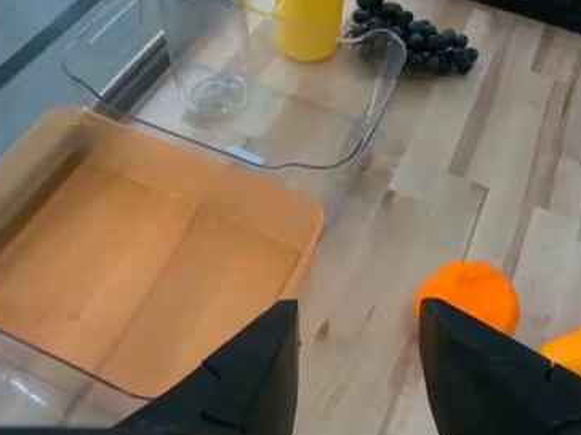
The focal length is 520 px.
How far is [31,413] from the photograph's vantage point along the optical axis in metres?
0.375

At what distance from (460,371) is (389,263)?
366mm

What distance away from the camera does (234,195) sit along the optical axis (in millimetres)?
440

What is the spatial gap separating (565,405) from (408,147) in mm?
470

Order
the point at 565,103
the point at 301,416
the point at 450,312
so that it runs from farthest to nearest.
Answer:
the point at 565,103 > the point at 301,416 > the point at 450,312

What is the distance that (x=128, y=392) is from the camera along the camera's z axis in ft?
1.141

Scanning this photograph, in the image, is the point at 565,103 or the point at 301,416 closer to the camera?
the point at 301,416

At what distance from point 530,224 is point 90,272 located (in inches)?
15.31

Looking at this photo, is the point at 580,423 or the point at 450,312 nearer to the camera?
the point at 580,423

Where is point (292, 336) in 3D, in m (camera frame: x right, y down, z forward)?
(0.000, 0.020, 0.088)

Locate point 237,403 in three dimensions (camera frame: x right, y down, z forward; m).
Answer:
(-0.006, 0.023, 0.063)

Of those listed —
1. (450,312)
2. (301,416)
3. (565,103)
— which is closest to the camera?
(450,312)

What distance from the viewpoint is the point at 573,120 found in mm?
536

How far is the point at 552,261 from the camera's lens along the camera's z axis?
44.5 centimetres

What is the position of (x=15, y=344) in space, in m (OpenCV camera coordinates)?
(-0.185, 0.086, 0.355)

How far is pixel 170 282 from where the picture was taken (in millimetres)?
431

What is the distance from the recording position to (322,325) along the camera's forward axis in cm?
41.3

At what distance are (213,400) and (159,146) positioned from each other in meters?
0.392

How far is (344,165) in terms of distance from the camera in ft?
1.644

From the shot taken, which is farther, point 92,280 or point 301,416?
point 92,280

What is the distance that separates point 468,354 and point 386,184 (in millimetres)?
418

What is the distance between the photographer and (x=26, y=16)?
1.968 m

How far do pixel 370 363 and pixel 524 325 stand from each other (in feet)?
0.434
